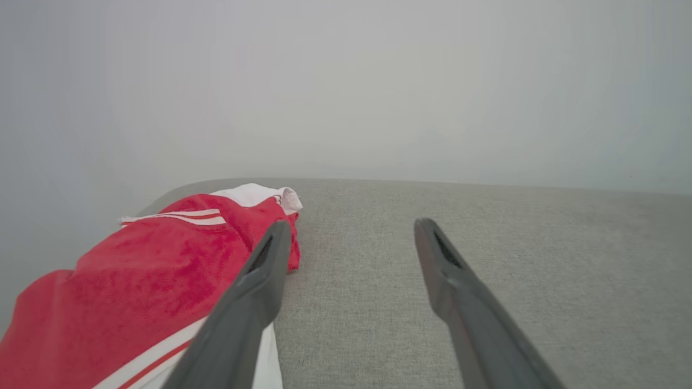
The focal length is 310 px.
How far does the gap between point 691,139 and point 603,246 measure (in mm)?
497

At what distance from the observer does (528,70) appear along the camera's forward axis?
0.502 m

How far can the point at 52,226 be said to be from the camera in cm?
69.2

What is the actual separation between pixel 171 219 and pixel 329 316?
0.161m

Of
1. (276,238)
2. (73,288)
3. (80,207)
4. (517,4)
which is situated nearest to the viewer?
(276,238)

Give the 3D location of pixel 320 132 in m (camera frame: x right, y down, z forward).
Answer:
(-0.049, -0.115, 0.576)

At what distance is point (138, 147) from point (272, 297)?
68.9 cm

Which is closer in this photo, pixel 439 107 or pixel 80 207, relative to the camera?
pixel 439 107

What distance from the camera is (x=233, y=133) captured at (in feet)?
1.945

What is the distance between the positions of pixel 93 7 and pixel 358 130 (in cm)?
48.3

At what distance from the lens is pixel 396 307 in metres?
0.261

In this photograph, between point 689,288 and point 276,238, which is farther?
point 689,288

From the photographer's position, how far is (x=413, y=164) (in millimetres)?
594

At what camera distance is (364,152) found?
58.9cm

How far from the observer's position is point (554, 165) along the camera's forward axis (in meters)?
0.589

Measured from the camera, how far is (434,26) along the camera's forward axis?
0.469 meters

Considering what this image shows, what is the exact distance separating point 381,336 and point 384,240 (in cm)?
11.1

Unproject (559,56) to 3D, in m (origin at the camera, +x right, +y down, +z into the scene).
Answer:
(0.349, -0.226, 0.489)

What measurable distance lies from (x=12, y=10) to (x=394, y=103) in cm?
68.2

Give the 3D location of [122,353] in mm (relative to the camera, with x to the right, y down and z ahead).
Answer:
(-141, 100, 199)

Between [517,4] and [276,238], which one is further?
[517,4]

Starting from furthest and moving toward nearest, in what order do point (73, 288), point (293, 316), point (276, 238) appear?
point (293, 316)
point (73, 288)
point (276, 238)

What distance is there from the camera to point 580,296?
0.261 m
